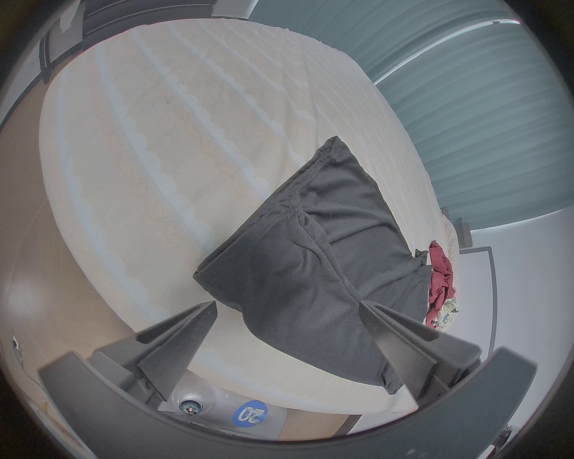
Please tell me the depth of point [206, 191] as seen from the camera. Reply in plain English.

Seen from the camera, point [206, 191] lies at a depth of 13.5 centimetres.

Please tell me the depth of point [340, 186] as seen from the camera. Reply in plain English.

Seen from the camera, point [340, 186] lies at a depth of 22.4 centimetres.

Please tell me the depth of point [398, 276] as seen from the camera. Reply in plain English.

Seen from the camera, point [398, 276] lies at a depth of 28.8 centimetres.

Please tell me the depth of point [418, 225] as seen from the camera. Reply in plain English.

Seen from the camera, point [418, 225] lies at a depth of 46.4 centimetres.

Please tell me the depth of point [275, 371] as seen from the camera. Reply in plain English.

Seen from the camera, point [275, 371] lies at a depth of 13.3 centimetres.

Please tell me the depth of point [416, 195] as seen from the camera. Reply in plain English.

Seen from the camera, point [416, 195] lies at a depth of 51.4 centimetres.

